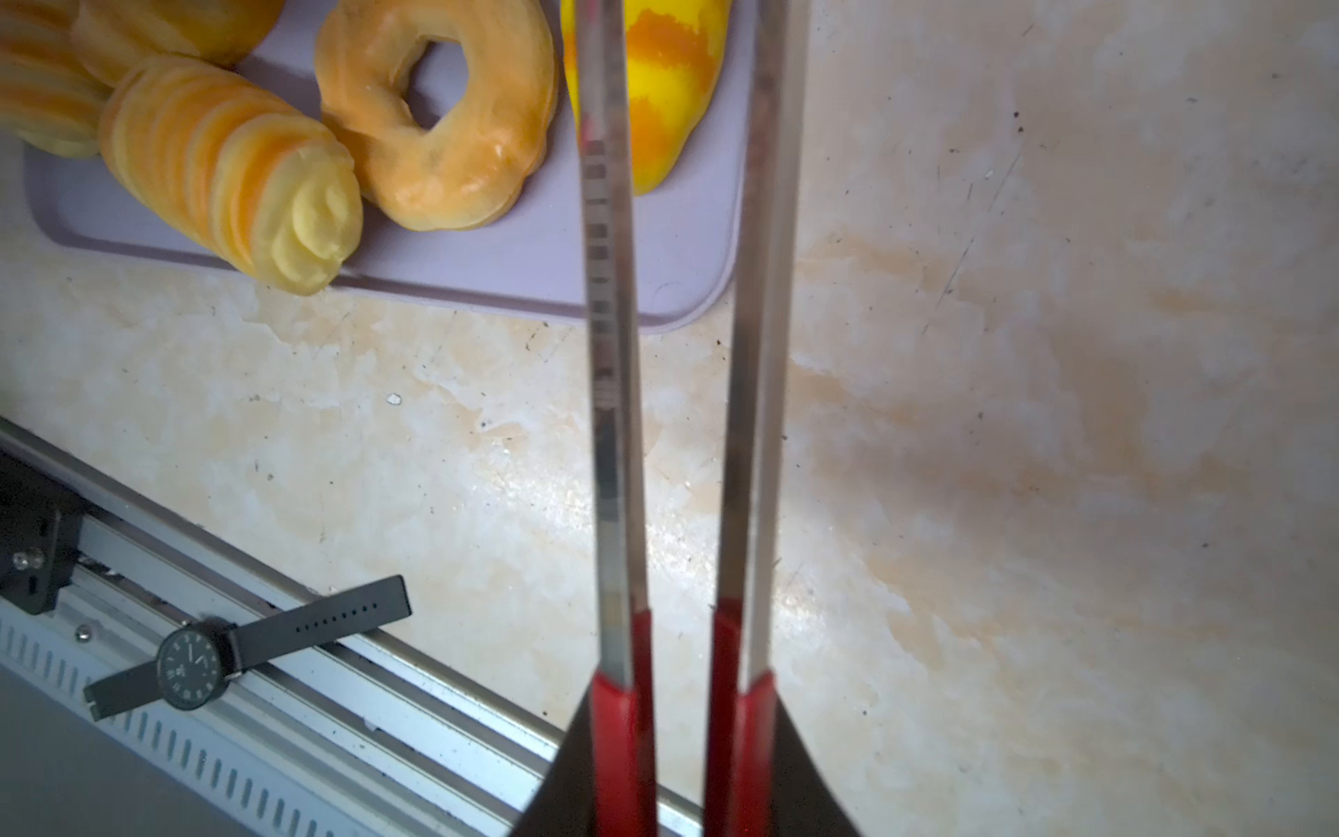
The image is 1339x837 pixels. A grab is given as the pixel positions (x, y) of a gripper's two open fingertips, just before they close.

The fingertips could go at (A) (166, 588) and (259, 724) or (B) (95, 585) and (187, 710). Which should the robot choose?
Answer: A

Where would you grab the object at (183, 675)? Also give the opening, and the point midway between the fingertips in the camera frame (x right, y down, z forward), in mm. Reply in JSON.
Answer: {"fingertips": [[184, 601], [232, 717]], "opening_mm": 64, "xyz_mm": [-256, 127, 254]}

